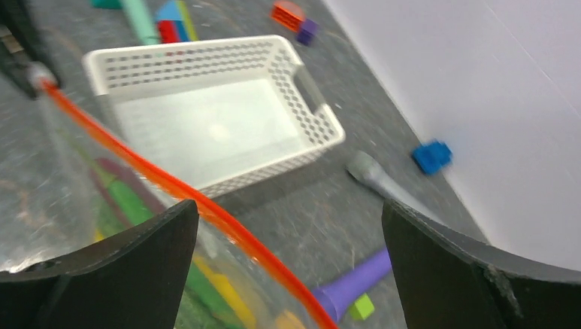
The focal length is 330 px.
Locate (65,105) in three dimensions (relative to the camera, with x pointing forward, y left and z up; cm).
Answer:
(19.3, 13.4, 3.5)

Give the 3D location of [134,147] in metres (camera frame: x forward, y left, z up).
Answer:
(0.436, 0.208, 0.022)

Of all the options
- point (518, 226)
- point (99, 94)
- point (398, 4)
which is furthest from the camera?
point (398, 4)

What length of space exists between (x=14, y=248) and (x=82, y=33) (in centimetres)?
32.1

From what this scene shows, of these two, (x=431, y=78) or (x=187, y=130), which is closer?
(x=187, y=130)

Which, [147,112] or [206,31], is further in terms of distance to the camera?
[206,31]

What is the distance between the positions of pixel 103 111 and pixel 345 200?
0.381m

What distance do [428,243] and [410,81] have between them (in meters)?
0.666

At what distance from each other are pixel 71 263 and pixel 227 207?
37.7cm

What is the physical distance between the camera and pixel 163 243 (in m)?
0.109

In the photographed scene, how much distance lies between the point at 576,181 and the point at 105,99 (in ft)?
2.282

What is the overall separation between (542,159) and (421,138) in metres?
0.214

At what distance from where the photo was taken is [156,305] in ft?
0.343

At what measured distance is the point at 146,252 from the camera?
0.321ft

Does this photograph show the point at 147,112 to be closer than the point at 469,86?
Yes

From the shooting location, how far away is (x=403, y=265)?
0.121m

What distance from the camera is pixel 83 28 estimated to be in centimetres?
49.2

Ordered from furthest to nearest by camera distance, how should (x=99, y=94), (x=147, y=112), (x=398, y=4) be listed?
(x=398, y=4) > (x=147, y=112) > (x=99, y=94)

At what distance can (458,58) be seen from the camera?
0.605 m

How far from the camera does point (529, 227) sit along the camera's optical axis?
587 mm

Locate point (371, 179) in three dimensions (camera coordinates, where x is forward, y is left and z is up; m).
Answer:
(0.532, -0.133, -0.025)

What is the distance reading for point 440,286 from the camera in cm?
9.1

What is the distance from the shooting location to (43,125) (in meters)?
0.406
